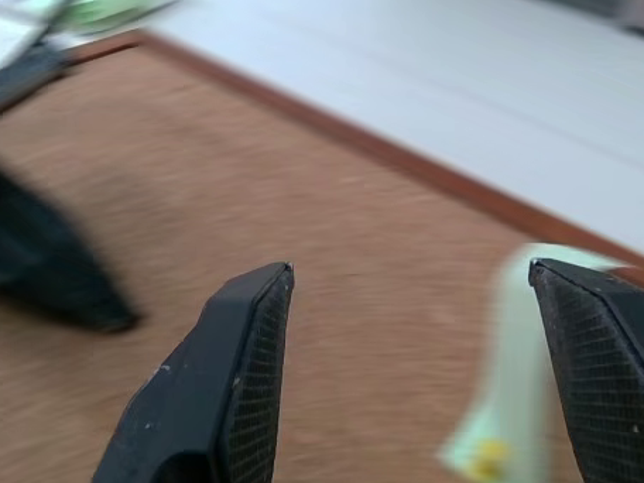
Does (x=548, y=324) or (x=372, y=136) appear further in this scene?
(x=372, y=136)

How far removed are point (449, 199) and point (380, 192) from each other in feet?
0.097

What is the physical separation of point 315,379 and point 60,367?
7.5 cm

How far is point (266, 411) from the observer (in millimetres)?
76

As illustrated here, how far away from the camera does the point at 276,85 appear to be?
33.1 centimetres

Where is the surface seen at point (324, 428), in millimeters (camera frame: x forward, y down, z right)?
(156, 52, 1)

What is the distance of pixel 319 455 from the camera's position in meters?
0.151

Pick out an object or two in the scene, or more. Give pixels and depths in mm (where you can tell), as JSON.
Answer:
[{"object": "green note", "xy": [514, 391]}, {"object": "cork board", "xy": [350, 314], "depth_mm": 187}, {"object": "yellow pushpin", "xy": [485, 458], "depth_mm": 151}]

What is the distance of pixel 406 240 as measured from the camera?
0.703ft

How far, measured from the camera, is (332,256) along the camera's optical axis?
0.676ft

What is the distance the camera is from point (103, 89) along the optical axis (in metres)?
0.295

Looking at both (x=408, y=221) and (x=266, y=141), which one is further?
(x=266, y=141)

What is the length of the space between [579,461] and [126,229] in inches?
6.89

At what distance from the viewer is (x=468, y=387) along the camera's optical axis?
0.546 feet

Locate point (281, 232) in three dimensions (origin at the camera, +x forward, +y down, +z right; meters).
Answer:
(0.215, -0.003, -0.015)

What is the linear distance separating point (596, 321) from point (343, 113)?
24.8 cm

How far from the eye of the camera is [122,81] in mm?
303

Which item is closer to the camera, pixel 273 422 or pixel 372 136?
pixel 273 422
